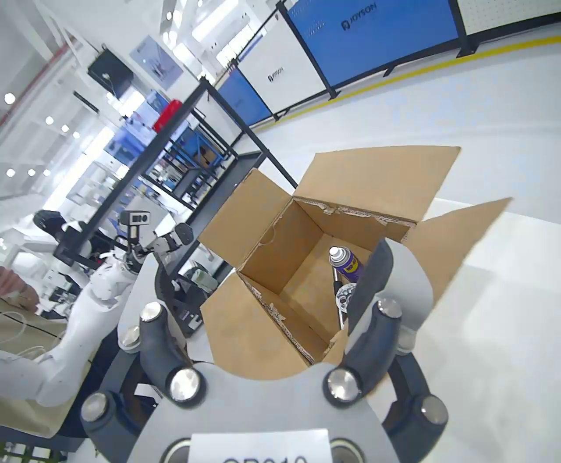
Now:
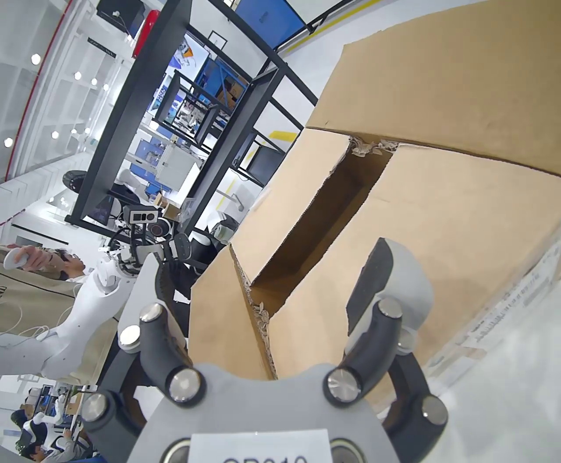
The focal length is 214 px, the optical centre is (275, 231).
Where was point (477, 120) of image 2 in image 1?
[380, 202]
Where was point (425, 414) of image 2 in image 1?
on the gripper
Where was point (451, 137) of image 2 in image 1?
[370, 209]
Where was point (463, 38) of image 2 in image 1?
[375, 165]
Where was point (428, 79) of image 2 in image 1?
[360, 182]
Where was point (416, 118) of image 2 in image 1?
[355, 200]
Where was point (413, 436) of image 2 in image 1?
on the gripper
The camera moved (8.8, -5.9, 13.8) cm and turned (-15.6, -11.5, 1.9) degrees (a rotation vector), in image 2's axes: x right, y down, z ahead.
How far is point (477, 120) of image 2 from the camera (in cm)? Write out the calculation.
In image 1: (380, 202)
Lens distortion: too large to triangulate
Depth by eye: about 12.8 cm
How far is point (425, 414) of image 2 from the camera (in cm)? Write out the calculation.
In image 1: it moves with the camera, so can't triangulate
Depth by eye: about 6.1 cm
